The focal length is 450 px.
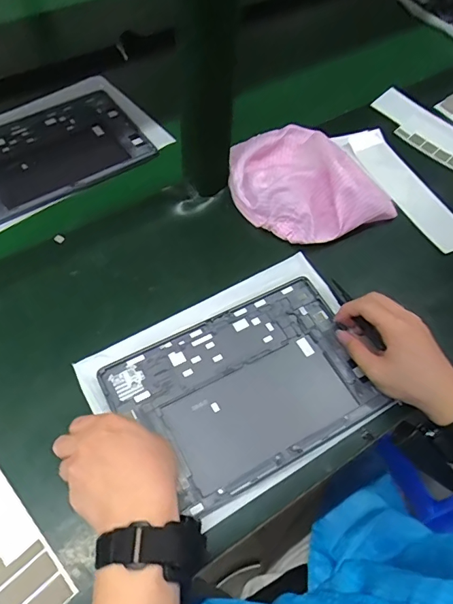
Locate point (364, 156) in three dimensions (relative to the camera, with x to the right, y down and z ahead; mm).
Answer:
(200, -212, 653)

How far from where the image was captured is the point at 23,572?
36.9cm

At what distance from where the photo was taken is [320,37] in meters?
1.153

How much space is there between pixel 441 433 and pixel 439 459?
3.1 centimetres

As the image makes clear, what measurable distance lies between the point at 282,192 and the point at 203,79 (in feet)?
0.543

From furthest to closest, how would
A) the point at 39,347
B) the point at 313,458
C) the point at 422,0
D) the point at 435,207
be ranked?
1. the point at 422,0
2. the point at 435,207
3. the point at 39,347
4. the point at 313,458

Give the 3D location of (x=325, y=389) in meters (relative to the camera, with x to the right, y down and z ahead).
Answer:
(0.102, 0.090, 0.465)

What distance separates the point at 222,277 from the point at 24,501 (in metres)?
0.309

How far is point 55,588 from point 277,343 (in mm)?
294

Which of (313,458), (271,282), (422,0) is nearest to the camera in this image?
(313,458)

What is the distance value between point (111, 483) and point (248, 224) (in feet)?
1.172

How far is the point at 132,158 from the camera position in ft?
2.076

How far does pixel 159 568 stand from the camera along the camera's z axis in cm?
28.7

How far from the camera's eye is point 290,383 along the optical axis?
1.523 feet

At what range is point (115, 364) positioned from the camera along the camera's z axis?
46.0cm

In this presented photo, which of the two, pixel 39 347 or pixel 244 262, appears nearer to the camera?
pixel 39 347

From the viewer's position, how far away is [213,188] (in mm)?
576

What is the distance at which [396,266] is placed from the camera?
0.549 m

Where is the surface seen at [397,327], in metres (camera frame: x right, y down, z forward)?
(0.164, 0.025, 0.432)

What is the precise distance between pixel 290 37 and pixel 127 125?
2.711 ft

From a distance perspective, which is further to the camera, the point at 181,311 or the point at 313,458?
the point at 181,311

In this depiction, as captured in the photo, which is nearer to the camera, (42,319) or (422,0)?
(42,319)

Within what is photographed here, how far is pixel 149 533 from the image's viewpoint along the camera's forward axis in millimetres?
296
